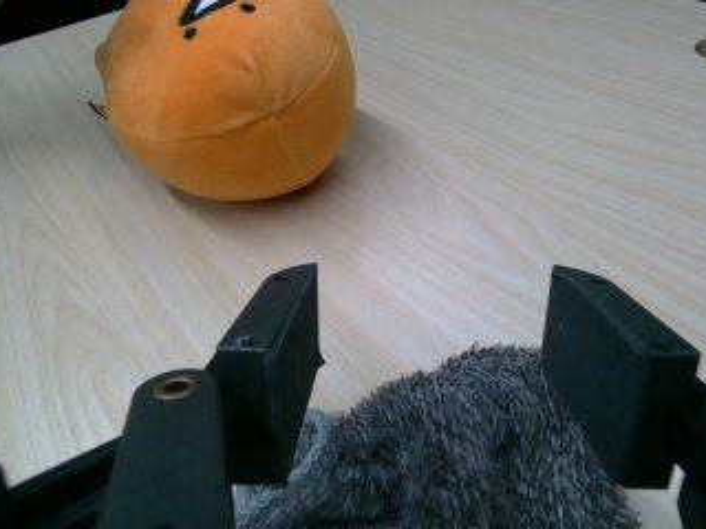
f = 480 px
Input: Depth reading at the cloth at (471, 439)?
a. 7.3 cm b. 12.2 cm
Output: b.
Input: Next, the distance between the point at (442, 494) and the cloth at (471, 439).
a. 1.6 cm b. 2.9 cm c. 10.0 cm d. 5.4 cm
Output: a.
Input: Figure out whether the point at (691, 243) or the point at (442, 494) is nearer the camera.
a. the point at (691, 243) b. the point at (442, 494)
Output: b.
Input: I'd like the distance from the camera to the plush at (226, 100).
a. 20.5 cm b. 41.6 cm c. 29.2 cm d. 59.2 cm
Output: a.
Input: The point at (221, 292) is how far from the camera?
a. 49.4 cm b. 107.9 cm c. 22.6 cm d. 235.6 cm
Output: c.
